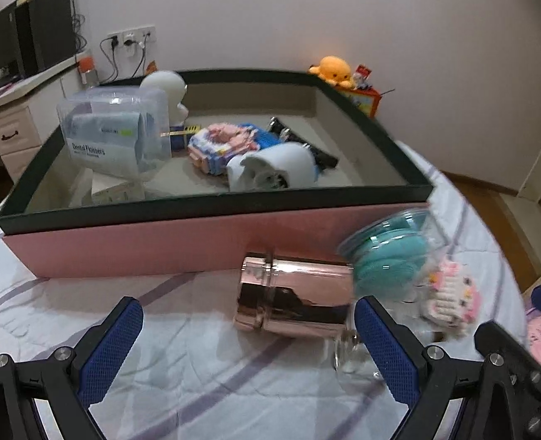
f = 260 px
- hey which is further back, point <207, 62> or point <286, 185>
- Point <207, 62>
- Estimate how far from the lens point <165, 361> is. (in centimetres)
- 10.9 centimeters
- How far does the camera sit from point <124, 259>? (in centimetres)
- 12.4 centimeters
- Give the depth of point <377, 339> relative to the camera. (in centimetres)
- 8.5 centimeters
- Does point <416, 264> or point <454, 121> sit farther from the camera?
- Point <454, 121>
